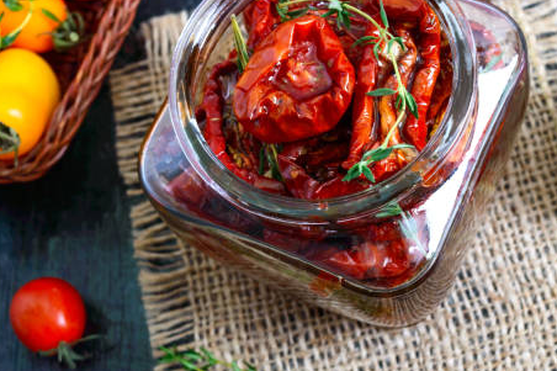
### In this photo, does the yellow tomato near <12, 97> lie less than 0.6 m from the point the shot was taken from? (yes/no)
Yes

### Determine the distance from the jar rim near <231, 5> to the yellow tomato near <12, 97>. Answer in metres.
They're about 0.11 m apart.

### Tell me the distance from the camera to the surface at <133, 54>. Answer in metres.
It's 0.45 m away.

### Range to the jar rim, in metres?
Approximately 0.32 m.

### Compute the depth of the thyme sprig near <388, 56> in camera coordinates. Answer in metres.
It's about 0.30 m away.

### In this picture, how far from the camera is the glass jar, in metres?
Its depth is about 0.30 m.

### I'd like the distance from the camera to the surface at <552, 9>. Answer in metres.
0.43 m, roughly.

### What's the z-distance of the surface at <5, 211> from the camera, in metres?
It's roughly 0.44 m from the lens.

